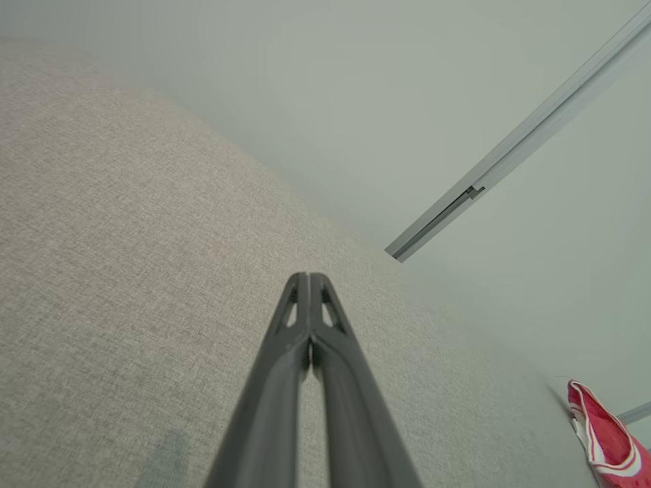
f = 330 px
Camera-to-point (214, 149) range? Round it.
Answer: Roughly 0.38 m from the viewpoint.
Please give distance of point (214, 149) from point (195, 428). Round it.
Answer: Around 0.30 m.
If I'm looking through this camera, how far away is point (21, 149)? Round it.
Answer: I'd say 0.20 m.
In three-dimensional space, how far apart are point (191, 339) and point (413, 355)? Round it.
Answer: roughly 0.21 m
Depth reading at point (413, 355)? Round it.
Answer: 0.32 m.
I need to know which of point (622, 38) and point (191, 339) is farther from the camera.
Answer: Point (622, 38) is more distant.
